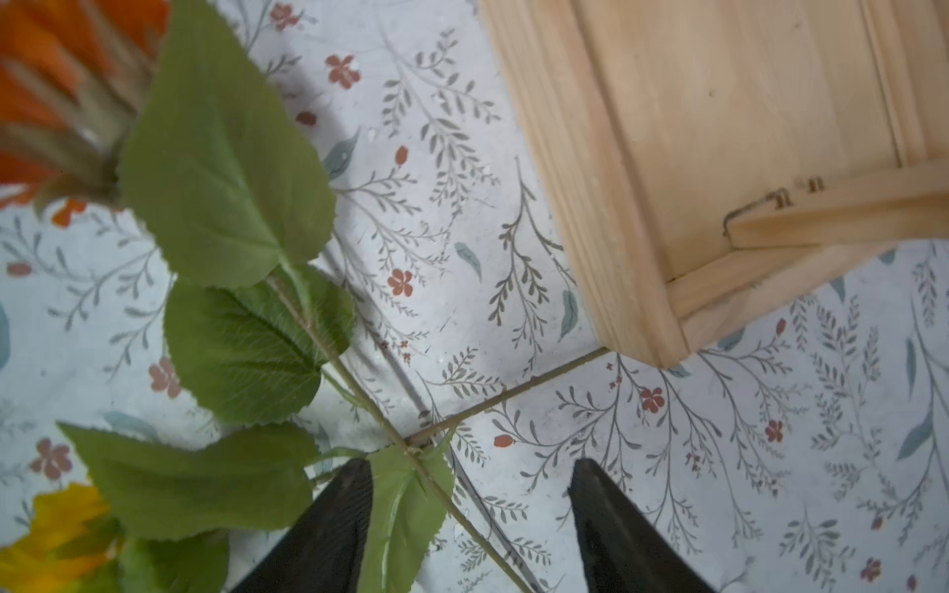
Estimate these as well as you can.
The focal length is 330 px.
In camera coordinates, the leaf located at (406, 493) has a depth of 18cm.
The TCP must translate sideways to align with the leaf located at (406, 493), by 4cm to the left.
